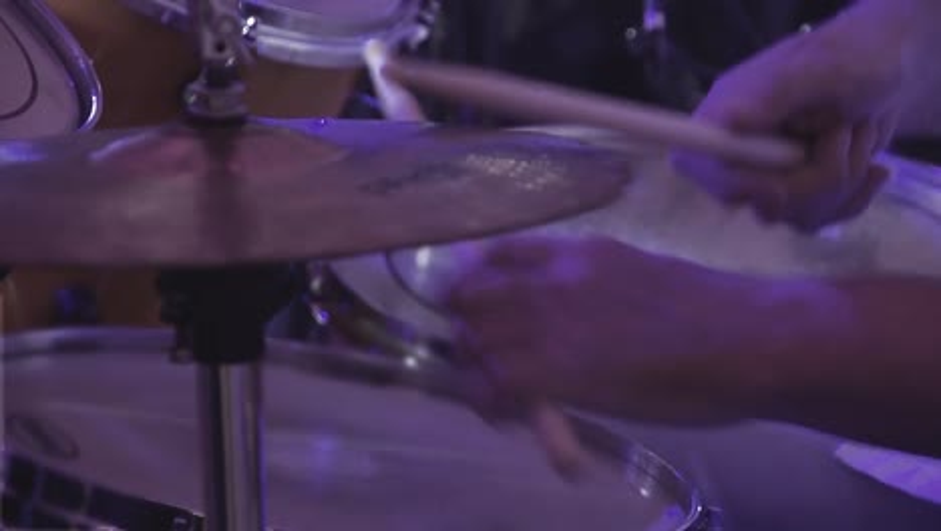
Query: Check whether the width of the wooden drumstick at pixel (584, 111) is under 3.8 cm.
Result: Yes.
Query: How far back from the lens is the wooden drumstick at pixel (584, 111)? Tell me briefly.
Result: The wooden drumstick at pixel (584, 111) lies at roughly 43.6 in from the camera.
